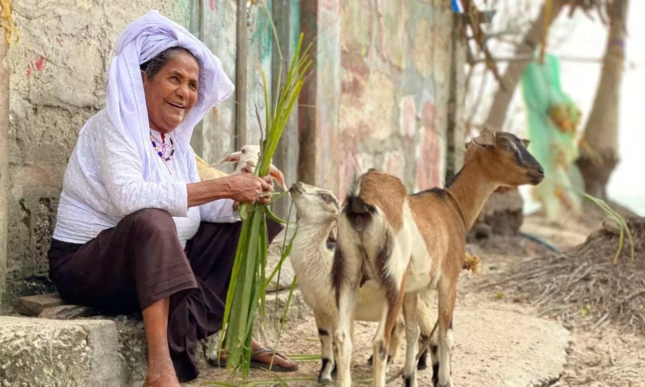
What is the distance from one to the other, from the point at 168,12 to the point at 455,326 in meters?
2.53

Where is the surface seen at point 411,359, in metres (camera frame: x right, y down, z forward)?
(0.41, 0.76, 3.60)

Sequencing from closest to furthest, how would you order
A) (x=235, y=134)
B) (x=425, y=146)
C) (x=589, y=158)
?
(x=235, y=134) → (x=425, y=146) → (x=589, y=158)

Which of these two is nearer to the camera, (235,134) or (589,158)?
(235,134)

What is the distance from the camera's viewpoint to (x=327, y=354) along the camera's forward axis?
369cm

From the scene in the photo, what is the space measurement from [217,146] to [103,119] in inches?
52.8

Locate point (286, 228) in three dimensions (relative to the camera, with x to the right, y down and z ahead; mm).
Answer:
(-160, 158, 3566)

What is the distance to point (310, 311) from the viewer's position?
490 cm

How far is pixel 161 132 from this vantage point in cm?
365

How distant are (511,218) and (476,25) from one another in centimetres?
238

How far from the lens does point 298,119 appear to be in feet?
17.3

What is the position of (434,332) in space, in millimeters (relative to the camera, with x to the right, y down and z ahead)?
(521, 650, 3688)

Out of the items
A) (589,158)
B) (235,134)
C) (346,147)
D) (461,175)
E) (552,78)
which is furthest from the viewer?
(589,158)

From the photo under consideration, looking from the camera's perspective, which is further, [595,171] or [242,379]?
[595,171]

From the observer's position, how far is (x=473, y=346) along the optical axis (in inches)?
174

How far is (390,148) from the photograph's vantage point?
6.82m

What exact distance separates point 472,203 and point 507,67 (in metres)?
9.25

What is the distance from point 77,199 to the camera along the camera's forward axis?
3447 millimetres

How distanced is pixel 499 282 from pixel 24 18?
421 centimetres

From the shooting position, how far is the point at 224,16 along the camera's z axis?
4.68 meters

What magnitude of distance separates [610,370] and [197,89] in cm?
272

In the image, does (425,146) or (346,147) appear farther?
(425,146)

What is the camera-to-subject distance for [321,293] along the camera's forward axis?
11.6 feet
